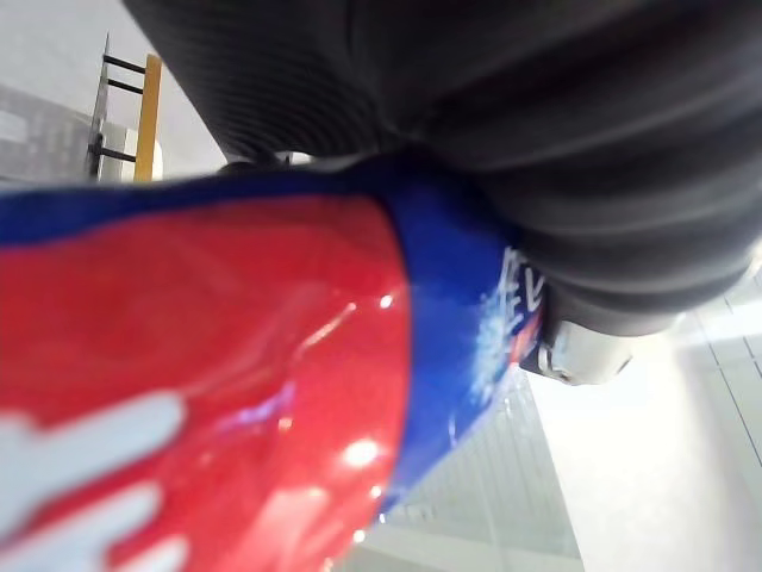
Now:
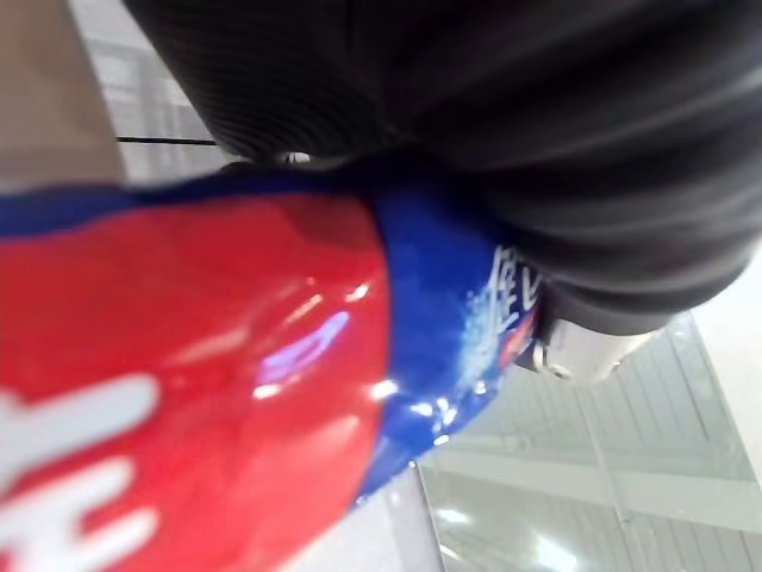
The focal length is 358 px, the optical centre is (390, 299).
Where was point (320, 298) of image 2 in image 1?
moved
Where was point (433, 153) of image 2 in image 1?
on the gripper
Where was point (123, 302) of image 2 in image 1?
moved
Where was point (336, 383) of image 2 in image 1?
moved
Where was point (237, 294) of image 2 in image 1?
moved
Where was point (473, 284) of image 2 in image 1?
moved
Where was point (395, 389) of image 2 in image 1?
moved
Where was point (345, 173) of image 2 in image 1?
on the gripper
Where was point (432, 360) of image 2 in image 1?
moved
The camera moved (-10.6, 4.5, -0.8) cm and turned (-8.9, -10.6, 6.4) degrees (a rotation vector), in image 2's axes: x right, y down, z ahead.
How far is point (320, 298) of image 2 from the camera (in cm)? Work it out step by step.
In image 1: it moved, so can't triangulate
Estimated depth ≈ 5.2 cm
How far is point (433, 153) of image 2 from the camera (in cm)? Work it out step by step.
In image 1: it moves with the camera, so can't triangulate
Estimated depth ≈ 6.7 cm
